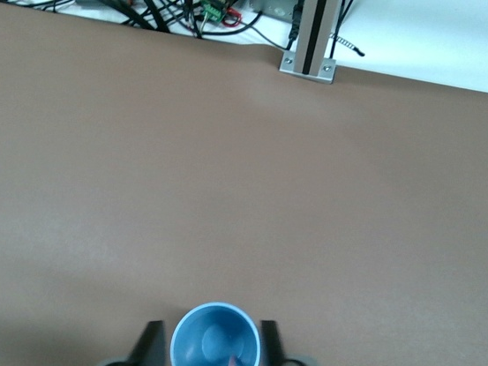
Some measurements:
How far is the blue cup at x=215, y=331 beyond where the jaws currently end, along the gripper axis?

199 mm forward.

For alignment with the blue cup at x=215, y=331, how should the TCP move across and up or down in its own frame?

8 mm left, then 93 mm down.

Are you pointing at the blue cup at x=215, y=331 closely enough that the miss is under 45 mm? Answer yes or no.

no

